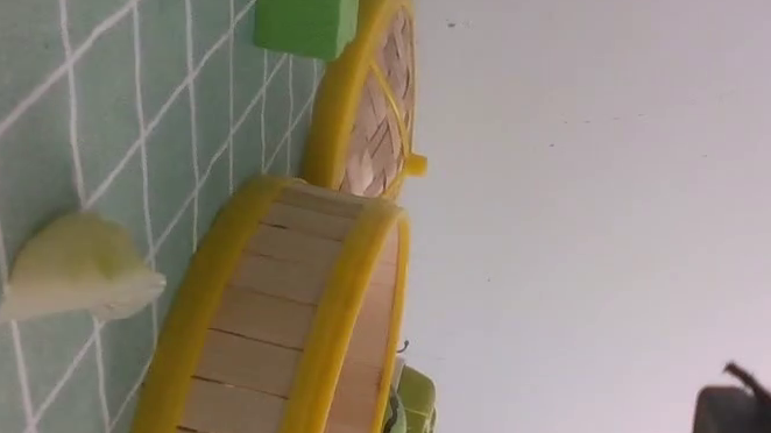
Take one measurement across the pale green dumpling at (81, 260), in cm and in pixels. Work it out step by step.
Real span ≈ 3.0 cm
Endpoints: (81, 211), (81, 312)
Apparent span = 312 - 211 = 101 px
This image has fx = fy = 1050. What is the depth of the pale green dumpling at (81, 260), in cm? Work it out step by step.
Distance = focal length · real span / apparent span = 1050 · 3.0 / 101 = 31.2 cm
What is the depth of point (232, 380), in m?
0.411
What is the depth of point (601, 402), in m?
0.965
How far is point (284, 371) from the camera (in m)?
0.413
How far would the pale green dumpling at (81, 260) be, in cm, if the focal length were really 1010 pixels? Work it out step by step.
Distance = focal length · real span / apparent span = 1010 · 3.0 / 101 = 30.0 cm
